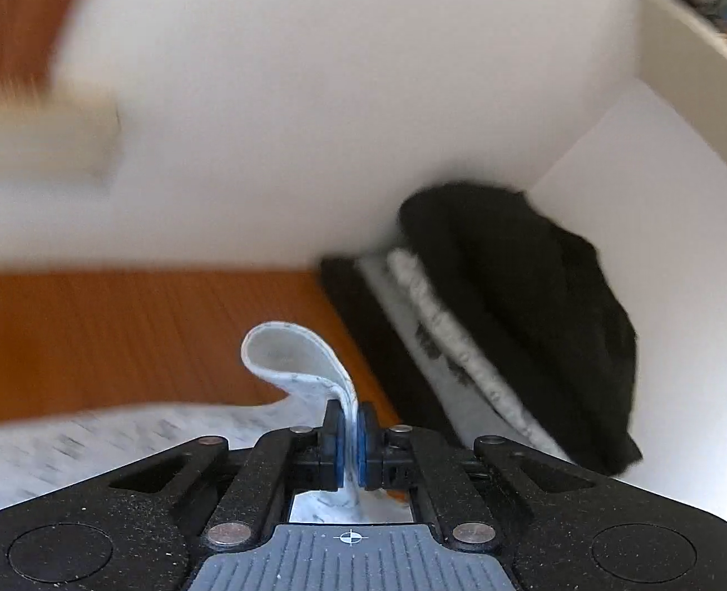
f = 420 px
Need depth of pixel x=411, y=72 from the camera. It's about 0.220 m away.
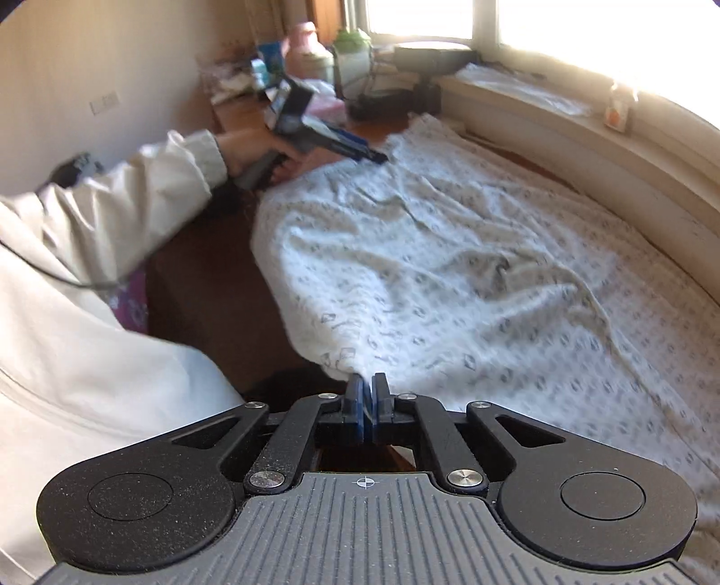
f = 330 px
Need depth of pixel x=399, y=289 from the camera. It's about 0.309 m away.
